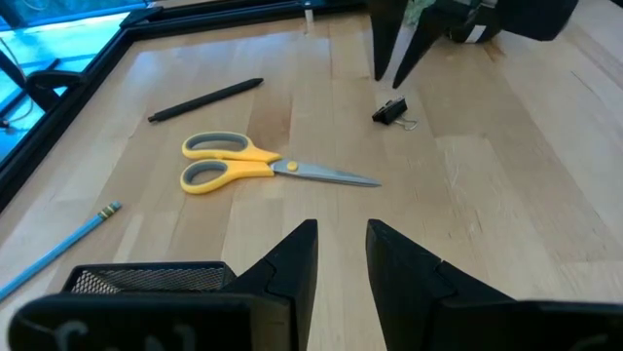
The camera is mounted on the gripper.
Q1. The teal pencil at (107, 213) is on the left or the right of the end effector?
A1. Left, judging by the image.

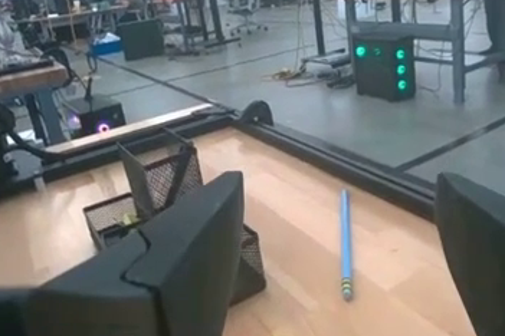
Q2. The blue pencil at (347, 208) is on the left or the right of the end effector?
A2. Right, judging by the image.

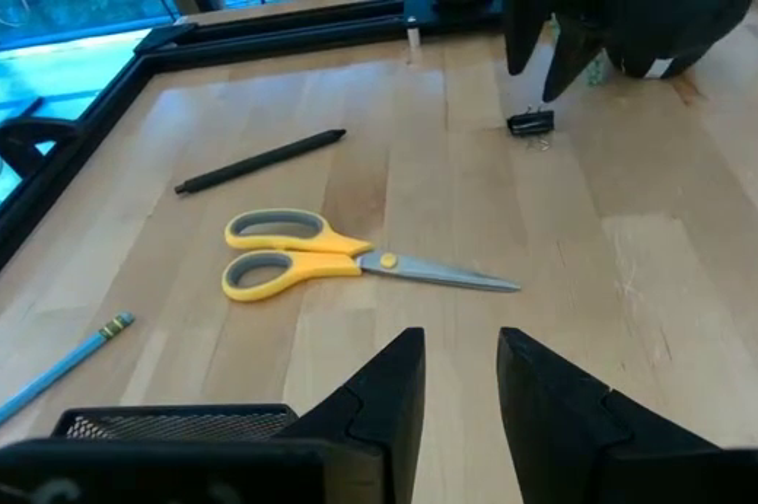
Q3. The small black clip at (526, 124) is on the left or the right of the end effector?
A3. Right, judging by the image.

